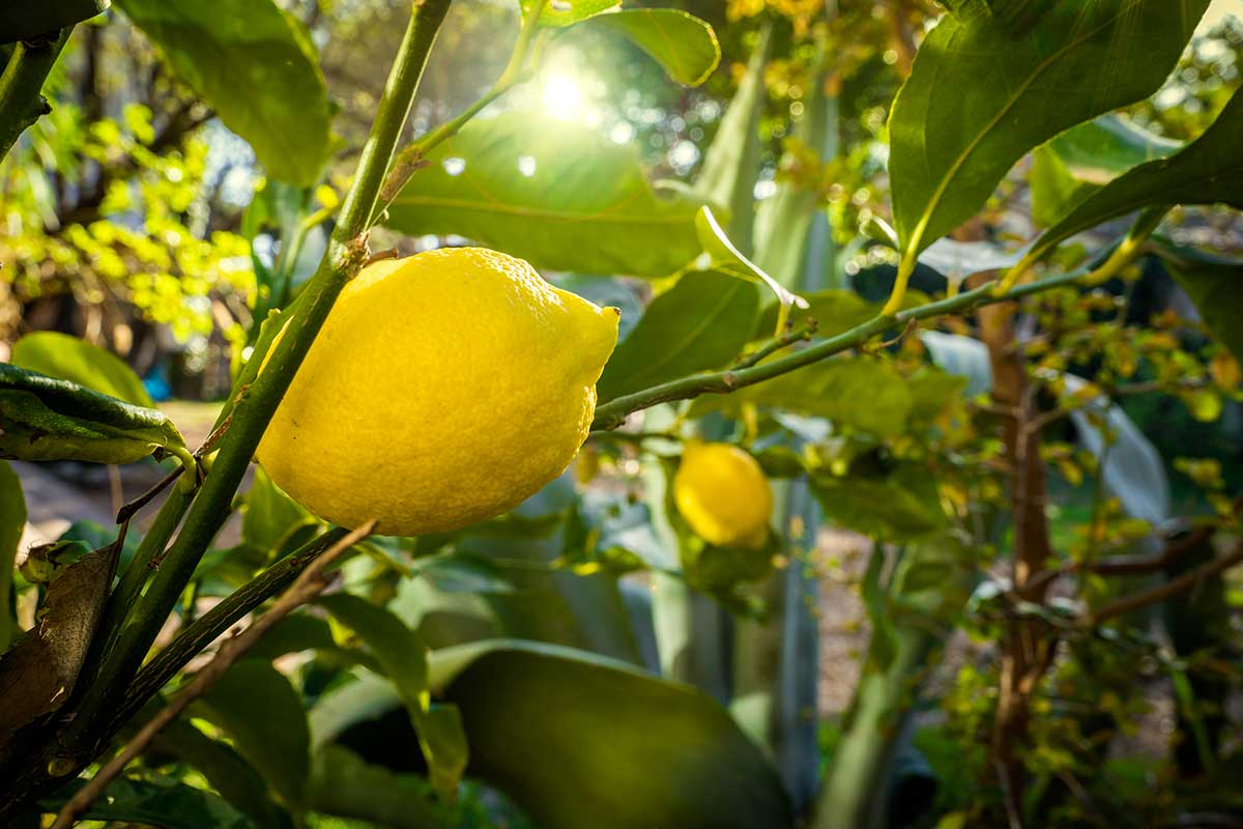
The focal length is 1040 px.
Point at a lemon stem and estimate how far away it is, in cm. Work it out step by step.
Location: (838, 342)
Opposite edges: (596, 417), (1139, 249)
Size in the image = √((1139 - 596)² + (417 - 249)²) = 568 px
True size ≈ 14.7 cm
Distance = focal length · true size / size in the image = 1040 · 14.7 / 568 = 26.9 cm
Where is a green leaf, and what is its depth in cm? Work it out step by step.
Location: (552, 199)
Opposite edges: (415, 174), (694, 229)
Size in the image = √((694 - 415)² + (229 - 174)²) = 284 px
True size ≈ 9.7 cm
Distance = focal length · true size / size in the image = 1040 · 9.7 / 284 = 35.5 cm
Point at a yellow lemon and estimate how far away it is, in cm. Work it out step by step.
Location: (440, 394)
Opposite edges: (273, 479), (616, 310)
Size in the image = √((616 - 273)² + (479 - 310)²) = 382 px
True size ≈ 8.8 cm
Distance = focal length · true size / size in the image = 1040 · 8.8 / 382 = 24.0 cm
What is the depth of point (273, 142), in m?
0.360
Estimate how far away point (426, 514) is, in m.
0.246
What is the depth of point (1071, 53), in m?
0.258
